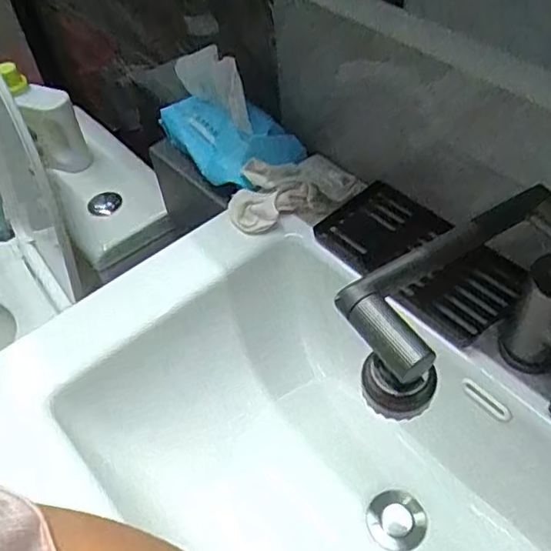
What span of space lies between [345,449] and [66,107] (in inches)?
29.05

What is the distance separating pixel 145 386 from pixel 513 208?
0.395m

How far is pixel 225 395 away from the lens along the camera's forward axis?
654mm

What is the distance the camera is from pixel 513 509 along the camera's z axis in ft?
2.040

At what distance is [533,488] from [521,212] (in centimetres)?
33.1

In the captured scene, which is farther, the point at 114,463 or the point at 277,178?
the point at 277,178

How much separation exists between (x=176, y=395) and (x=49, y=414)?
0.426 ft

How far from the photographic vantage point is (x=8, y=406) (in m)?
0.555

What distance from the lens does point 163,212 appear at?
0.959 metres

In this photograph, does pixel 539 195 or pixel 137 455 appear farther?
pixel 137 455

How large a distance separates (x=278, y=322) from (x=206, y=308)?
0.086 m

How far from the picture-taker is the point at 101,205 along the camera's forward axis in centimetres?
100.2

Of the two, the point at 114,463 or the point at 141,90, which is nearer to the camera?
the point at 114,463

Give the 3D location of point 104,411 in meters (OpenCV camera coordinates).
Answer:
(-0.173, 0.137, 0.594)

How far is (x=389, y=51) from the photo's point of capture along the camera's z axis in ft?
2.028

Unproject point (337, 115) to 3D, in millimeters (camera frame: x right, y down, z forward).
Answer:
(73, -190, 698)

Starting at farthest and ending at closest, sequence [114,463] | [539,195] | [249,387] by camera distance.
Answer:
1. [249,387]
2. [114,463]
3. [539,195]

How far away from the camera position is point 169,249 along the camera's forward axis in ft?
2.166

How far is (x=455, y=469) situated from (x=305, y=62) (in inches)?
19.18

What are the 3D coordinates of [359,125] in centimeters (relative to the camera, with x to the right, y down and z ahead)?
(10.0, -17.8, 69.8)

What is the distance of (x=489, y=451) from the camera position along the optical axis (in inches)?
25.33

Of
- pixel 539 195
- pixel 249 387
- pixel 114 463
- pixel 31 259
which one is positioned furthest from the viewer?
pixel 31 259

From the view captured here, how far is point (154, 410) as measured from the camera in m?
0.621
